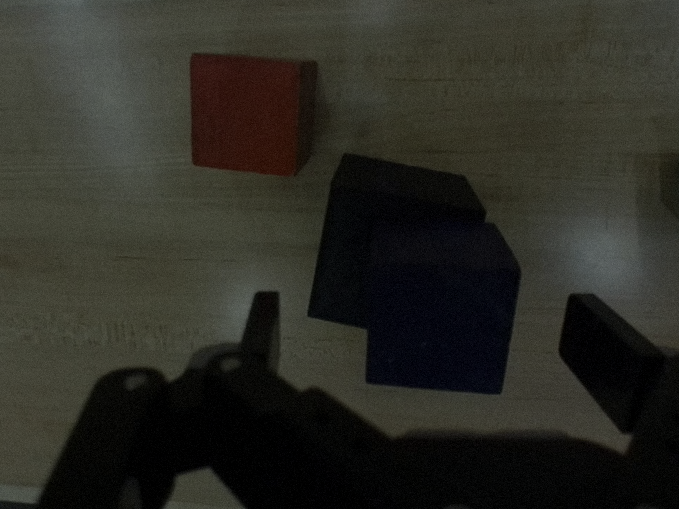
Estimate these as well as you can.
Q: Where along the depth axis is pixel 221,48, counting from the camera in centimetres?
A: 26.7
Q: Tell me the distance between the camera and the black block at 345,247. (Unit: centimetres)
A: 22.4
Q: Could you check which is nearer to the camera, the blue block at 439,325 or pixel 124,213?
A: blue block at 439,325
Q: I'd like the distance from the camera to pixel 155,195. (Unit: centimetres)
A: 30.0
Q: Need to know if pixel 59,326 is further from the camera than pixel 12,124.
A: yes
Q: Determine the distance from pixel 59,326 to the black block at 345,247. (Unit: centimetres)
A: 22.7
